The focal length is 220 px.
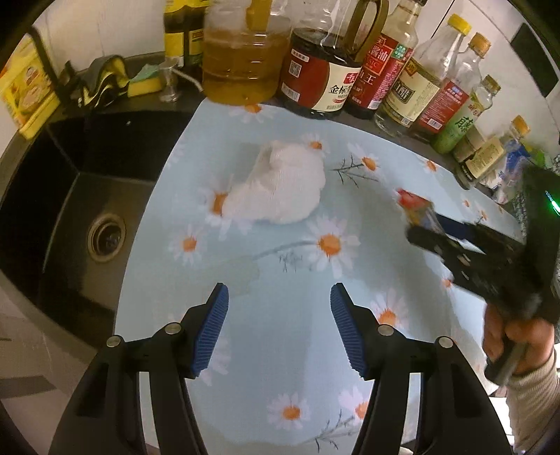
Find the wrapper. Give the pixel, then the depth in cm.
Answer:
(413,203), 18.5 cm

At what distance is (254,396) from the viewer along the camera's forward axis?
14.3 centimetres

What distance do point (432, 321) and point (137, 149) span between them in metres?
0.52

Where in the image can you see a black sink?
[77,196]

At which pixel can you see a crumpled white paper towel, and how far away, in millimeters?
[280,189], 163 millimeters

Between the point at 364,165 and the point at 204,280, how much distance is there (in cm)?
23.0

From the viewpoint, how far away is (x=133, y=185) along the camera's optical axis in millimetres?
381

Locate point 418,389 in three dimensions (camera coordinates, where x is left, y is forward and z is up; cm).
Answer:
(-15.7, 16.1, -17.8)

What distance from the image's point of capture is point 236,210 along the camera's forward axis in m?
0.17

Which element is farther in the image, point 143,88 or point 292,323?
point 143,88

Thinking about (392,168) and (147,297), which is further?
(392,168)

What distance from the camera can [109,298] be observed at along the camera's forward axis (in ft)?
1.00

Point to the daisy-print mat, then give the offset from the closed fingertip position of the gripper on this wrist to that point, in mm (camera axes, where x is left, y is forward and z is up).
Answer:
(280, 350), offset (0, 32, -63)

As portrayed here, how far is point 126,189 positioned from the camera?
1.238 ft

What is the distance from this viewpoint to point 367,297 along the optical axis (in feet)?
0.63

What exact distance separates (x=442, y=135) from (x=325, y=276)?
1.163ft

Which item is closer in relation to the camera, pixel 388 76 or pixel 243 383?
pixel 243 383

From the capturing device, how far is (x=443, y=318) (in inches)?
7.80

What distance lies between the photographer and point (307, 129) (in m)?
0.26

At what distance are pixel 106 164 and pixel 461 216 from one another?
2.271ft

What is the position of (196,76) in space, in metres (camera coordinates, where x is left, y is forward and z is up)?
(0.128, 0.244, 0.237)
